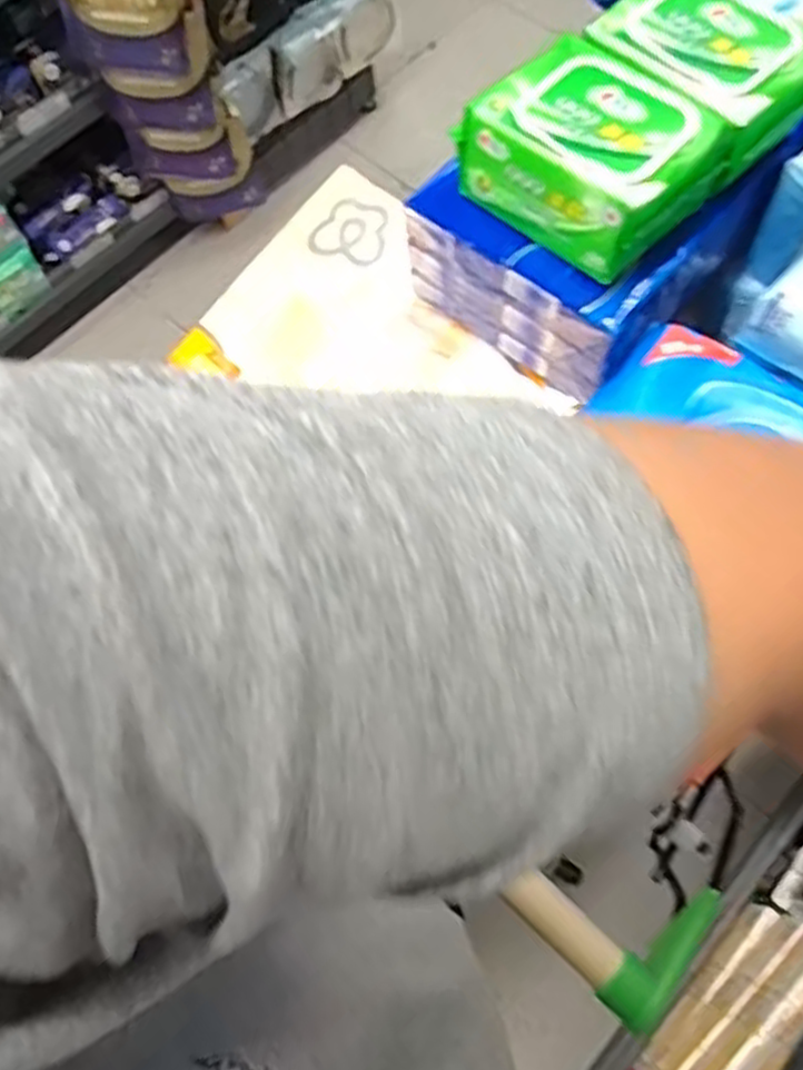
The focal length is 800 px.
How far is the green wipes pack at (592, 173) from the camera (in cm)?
42.7
